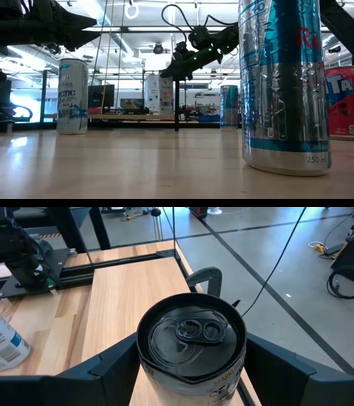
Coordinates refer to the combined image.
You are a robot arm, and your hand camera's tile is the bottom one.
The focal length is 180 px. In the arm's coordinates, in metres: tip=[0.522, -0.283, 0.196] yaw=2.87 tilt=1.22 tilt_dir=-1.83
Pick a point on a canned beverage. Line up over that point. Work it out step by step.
Canned beverage: pixel (190, 345)
Spot straight below the gripper: (192, 337)
Error right in the picture ≈ -0.002 m
Error up in the picture ≈ -0.017 m
Picture right, in the arm's axes = (cos(yaw), sin(yaw)) = (cos(2.87), sin(2.87)) = (-0.963, 0.268)
Picture up, in the arm's axes = (-sin(yaw), cos(yaw)) = (-0.268, -0.963)
Move = error right · picture right + error up · picture up = -0.002 · (-0.963, 0.268) + (-0.017) · (-0.268, -0.963) = (0.006, 0.016) m
Target = tip + move = (0.522, -0.283) + (0.006, 0.016) = (0.528, -0.267) m
Distance to move = √(0.006² + 0.016²) = 0.017 m
Lined up already (within 0.02 m)? 0.017 < 0.02, so yes
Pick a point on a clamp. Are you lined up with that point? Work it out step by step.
Clamp: pixel (207, 279)
Spot straight below the gripper: (192, 337)
Error right in the picture ≈ 0.057 m
Error up in the picture ≈ 0.287 m
Picture right, in the arm's axes = (cos(yaw), sin(yaw)) = (cos(2.87), sin(2.87)) = (-0.963, 0.268)
Picture up, in the arm's axes = (-sin(yaw), cos(yaw)) = (-0.268, -0.963)
Move = error right · picture right + error up · picture up = 0.057 · (-0.963, 0.268) + 0.287 · (-0.268, -0.963) = (-0.132, -0.261) m
Target = tip + move = (0.522, -0.283) + (-0.132, -0.261) = (0.390, -0.544) m
Distance to move = √((-0.132)² + (-0.261)²) = 0.292 m
Lined up (within 0.02 m)? 0.292 ≥ 0.02, so no
